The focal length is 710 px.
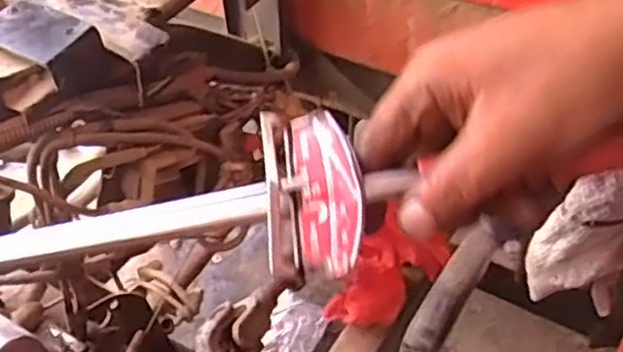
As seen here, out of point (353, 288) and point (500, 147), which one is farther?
point (353, 288)

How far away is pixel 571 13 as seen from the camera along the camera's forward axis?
11.49 inches

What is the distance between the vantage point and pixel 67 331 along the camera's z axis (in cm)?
62.0

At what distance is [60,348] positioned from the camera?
606mm

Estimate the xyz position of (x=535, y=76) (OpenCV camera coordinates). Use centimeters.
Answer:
(8.9, -4.0, 28.9)

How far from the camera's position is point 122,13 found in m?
0.559

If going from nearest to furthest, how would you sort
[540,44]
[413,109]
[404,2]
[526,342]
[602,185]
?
[540,44] → [413,109] → [602,185] → [404,2] → [526,342]

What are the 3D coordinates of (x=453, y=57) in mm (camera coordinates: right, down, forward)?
(60, -50, 305)

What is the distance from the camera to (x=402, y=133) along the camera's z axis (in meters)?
0.328

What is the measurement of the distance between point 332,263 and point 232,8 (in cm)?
51.2

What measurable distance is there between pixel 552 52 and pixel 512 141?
0.128 feet

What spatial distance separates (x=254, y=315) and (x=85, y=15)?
1.067 feet

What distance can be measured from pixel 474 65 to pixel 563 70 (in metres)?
0.034

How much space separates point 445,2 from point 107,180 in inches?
13.28

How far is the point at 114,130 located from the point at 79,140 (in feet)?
0.090

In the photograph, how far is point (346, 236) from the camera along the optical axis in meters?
0.321

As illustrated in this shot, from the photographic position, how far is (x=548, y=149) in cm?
29.6

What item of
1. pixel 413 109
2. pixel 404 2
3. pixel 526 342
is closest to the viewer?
pixel 413 109

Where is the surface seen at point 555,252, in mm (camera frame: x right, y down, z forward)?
(169, 53, 500)

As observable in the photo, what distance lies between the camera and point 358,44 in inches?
28.38

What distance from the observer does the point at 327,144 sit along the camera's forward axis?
348 mm

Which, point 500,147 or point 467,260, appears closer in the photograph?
point 500,147

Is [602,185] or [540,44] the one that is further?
[602,185]
